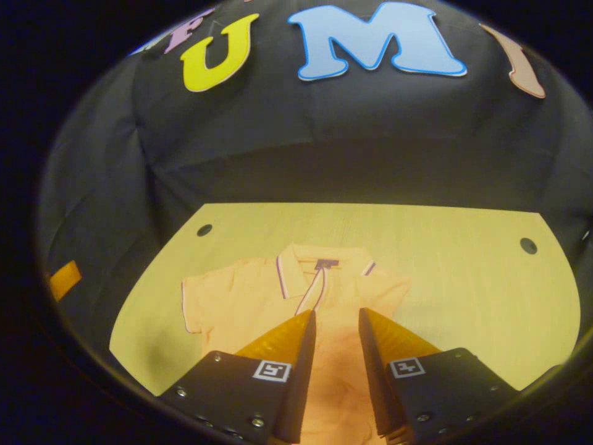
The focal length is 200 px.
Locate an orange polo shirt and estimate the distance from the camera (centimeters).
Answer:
(246, 296), 32.8 centimeters

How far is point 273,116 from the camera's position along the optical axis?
43.3cm

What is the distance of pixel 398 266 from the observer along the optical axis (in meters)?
0.32

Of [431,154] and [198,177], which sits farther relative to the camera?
[198,177]

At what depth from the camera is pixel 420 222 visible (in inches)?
15.83

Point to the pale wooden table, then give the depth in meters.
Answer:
(462, 278), 0.249 meters

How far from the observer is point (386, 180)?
0.44m

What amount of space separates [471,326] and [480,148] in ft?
1.50

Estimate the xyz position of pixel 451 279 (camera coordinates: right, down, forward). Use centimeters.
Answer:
(27.3, 11.7, 25.9)

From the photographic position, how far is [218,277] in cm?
36.8

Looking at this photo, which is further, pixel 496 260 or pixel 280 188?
pixel 280 188

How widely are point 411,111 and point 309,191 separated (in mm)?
355

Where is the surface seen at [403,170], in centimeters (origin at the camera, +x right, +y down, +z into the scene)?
(25.2, -14.7, 40.8)

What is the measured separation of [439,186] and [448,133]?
6.33 inches

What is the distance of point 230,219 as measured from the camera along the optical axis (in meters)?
0.56

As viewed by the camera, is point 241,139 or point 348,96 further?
point 241,139

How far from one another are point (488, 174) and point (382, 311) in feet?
1.56

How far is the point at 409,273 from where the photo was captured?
0.993 feet

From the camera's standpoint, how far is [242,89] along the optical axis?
1.353 feet
